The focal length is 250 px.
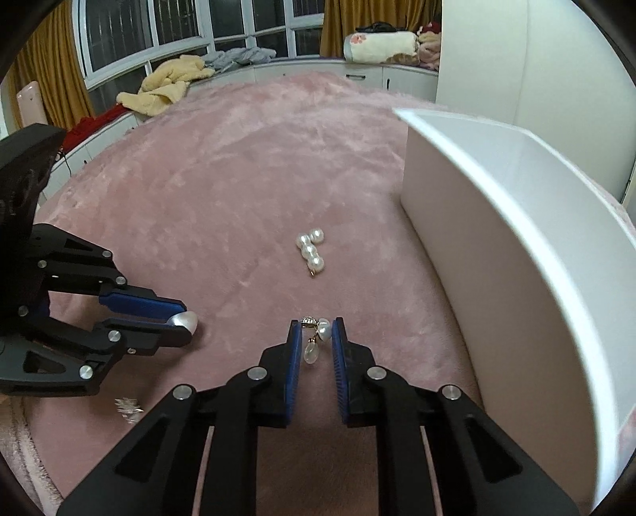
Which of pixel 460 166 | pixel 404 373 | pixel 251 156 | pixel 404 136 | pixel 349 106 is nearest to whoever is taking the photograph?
pixel 460 166

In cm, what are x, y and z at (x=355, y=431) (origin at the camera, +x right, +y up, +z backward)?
(2.1, -9.4, -11.3)

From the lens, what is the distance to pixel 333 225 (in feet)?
0.679

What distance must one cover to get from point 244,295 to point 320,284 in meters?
0.055

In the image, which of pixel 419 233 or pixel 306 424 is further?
pixel 419 233

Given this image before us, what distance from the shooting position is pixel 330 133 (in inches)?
12.11

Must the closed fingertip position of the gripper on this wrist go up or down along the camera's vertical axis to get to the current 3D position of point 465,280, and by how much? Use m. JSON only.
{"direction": "up", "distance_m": 0.026}

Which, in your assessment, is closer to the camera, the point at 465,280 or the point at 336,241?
the point at 465,280

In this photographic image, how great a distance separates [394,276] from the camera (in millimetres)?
175

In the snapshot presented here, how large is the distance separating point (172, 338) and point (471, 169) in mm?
192

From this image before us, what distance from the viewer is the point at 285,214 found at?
0.710 feet

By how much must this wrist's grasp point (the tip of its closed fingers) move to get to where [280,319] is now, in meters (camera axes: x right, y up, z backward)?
(-0.025, 0.000, -0.028)

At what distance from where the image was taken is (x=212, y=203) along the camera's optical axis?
21.7cm

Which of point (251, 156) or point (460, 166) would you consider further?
point (251, 156)

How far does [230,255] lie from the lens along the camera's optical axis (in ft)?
0.620

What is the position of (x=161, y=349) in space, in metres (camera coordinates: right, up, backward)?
(-0.112, -0.061, -0.142)

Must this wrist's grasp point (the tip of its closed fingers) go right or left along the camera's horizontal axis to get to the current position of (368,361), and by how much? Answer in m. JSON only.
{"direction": "right", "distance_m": 0.020}

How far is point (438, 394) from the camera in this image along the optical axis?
0.219 ft

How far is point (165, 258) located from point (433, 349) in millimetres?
218

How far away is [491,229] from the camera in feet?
0.312

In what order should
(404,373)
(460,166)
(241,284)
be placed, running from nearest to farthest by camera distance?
(460,166) → (404,373) → (241,284)

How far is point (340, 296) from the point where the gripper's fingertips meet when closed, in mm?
42

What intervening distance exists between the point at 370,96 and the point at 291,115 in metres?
0.228

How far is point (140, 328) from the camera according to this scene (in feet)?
0.348

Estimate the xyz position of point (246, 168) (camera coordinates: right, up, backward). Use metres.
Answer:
(-0.079, 0.106, -0.249)

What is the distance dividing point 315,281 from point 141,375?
150mm

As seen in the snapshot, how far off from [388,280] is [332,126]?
0.265m
